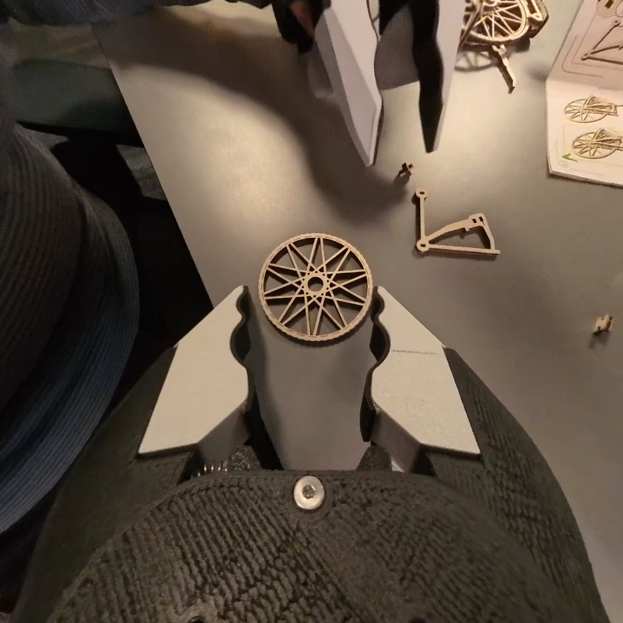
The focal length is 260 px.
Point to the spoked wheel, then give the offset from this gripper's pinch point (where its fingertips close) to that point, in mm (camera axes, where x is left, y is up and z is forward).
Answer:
(316,286), offset (-3, 1, 2)

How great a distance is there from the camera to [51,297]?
16.1cm

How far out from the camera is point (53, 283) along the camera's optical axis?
0.162m

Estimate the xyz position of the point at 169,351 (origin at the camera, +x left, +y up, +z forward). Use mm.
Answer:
(49, -14, 90)

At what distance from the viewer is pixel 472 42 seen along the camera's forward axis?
197mm

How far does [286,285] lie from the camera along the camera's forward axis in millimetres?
151

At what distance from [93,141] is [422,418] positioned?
43.4 cm

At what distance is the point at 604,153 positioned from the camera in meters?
0.178

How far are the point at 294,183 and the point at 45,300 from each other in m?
0.169

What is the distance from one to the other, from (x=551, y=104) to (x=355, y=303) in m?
0.213

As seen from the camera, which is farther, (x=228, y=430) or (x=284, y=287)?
(x=284, y=287)

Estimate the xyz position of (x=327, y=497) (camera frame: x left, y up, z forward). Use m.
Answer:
(-0.003, -0.035, 0.050)

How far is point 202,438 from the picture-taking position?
0.208 feet

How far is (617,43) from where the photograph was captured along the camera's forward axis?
0.181 metres

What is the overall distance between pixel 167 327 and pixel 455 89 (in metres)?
0.311

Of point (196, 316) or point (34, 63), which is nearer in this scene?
point (196, 316)

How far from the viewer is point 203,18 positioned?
21.6cm

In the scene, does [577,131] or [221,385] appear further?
[577,131]
